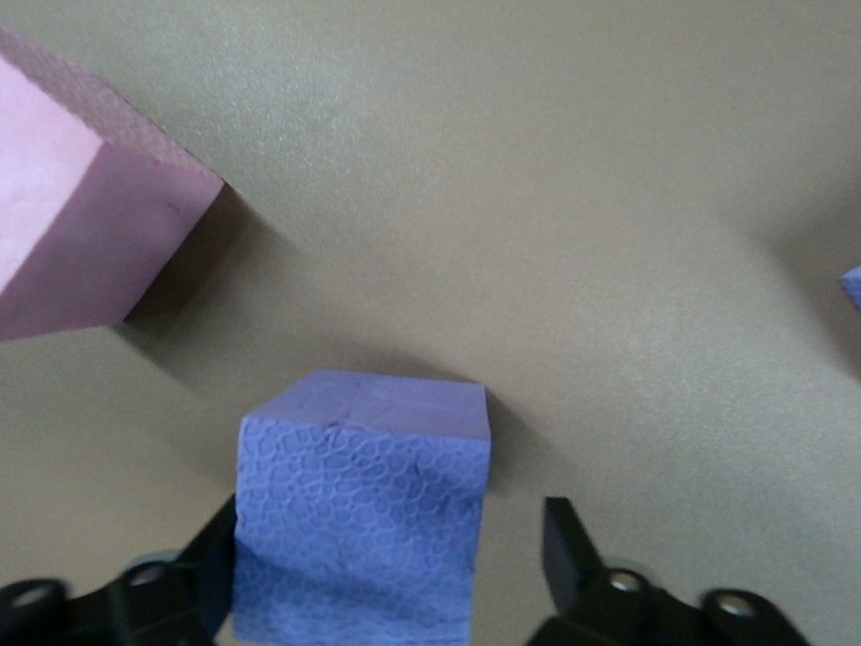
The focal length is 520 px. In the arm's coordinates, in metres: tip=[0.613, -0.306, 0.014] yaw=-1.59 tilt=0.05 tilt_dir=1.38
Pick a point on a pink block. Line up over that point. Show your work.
Pink block: at (102, 195)
Spot straight below the gripper: (402, 526)
Gap right in the picture ≈ -0.068 m
Gap up in the picture ≈ 0.099 m
Picture right, in the arm's axes = (cos(yaw), sin(yaw)) = (cos(-1.59), sin(-1.59)) = (-0.019, -1.000)
Picture up, in the arm's axes = (-sin(yaw), cos(yaw)) = (1.000, -0.019)
Move = gap right × picture right + gap up × picture up = -0.068 × (-0.019, -1.000) + 0.099 × (1.000, -0.019) = (0.100, 0.066) m
Goal = tip + move = (0.613, -0.306) + (0.100, 0.066) = (0.713, -0.240) m
Distance to move = √(0.100² + 0.066²) = 0.120 m
Lined up already (within 0.02 m)? 0.120 ≥ 0.02, so no
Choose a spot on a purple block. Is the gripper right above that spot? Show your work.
Purple block: at (363, 467)
Spot straight below the gripper: (402, 526)
Gap right in the picture ≈ -0.003 m
Gap up in the picture ≈ 0.034 m
Picture right, in the arm's axes = (cos(yaw), sin(yaw)) = (cos(-1.59), sin(-1.59)) = (-0.019, -1.000)
Picture up, in the arm's axes = (-sin(yaw), cos(yaw)) = (1.000, -0.019)
Move = gap right × picture right + gap up × picture up = -0.003 × (-0.019, -1.000) + 0.034 × (1.000, -0.019) = (0.034, 0.002) m
Goal = tip + move = (0.613, -0.306) + (0.034, 0.002) = (0.647, -0.304) m
Distance to move = √(0.034² + 0.002²) = 0.034 m
Lined up (within 0.02 m)? 0.034 ≥ 0.02, so no
